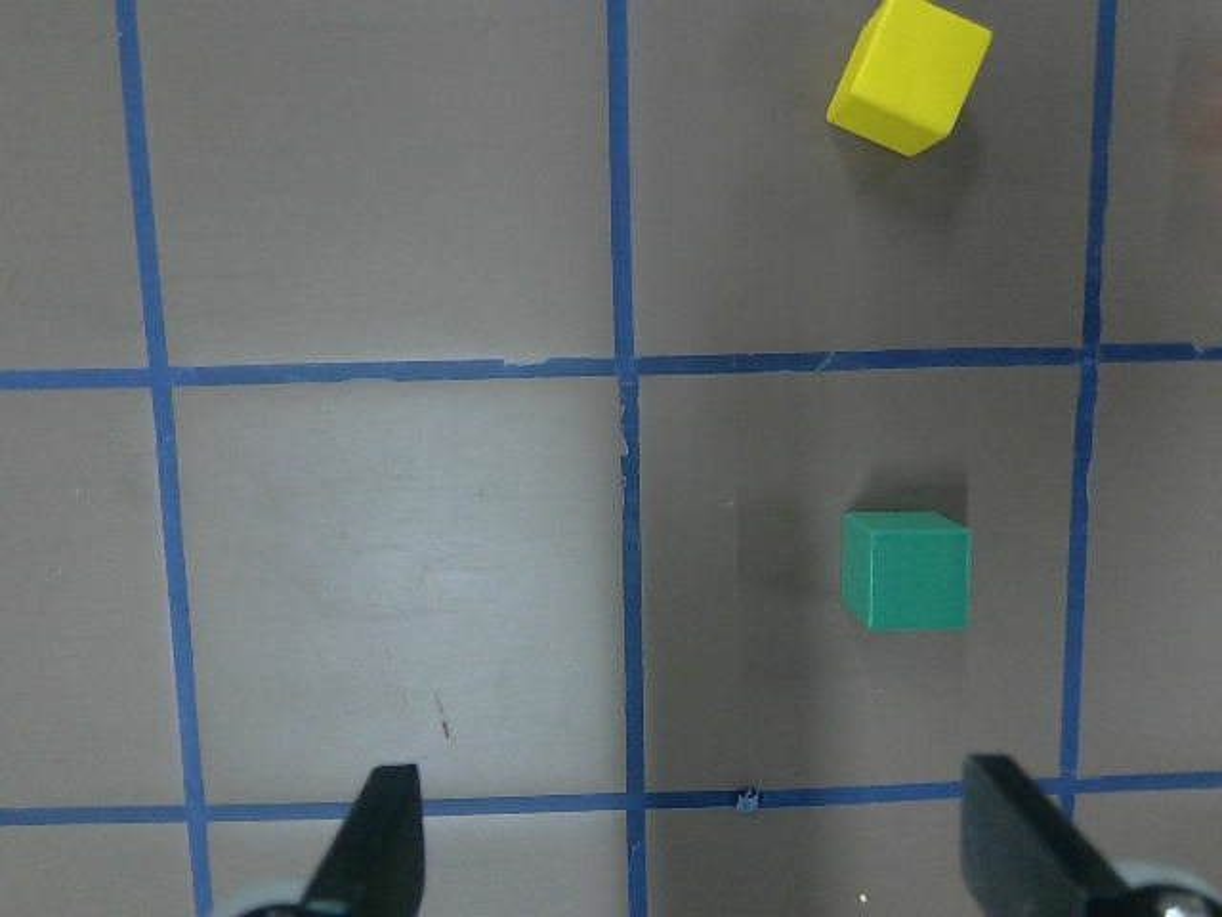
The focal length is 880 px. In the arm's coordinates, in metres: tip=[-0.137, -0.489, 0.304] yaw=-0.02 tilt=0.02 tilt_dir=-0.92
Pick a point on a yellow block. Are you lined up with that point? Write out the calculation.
Yellow block: pixel (919, 56)
Spot straight below the gripper: (631, 498)
Gap right in the image ~ 0.127 m
Gap up in the image ~ 0.206 m
Image right, in the arm's axes = (cos(yaw), sin(yaw)) = (cos(-0.02), sin(-0.02)) = (1.000, -0.020)
Image up, in the arm's axes = (-sin(yaw), cos(yaw)) = (0.020, 1.000)
Move = gap right * image right + gap up * image up = 0.127 * (1.000, -0.020) + 0.206 * (0.020, 1.000) = (0.131, 0.203) m
Target = tip + move = (-0.137, -0.489) + (0.131, 0.203) = (-0.006, -0.286) m
Distance to move = sqrt(0.131**2 + 0.203**2) = 0.242 m
Lined up (within 0.02 m)? 0.242 >= 0.02, so no
